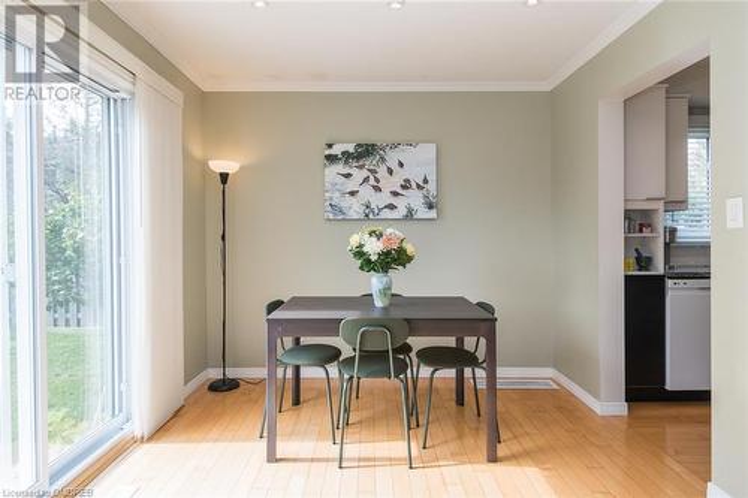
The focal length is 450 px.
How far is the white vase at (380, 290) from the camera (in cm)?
294.5
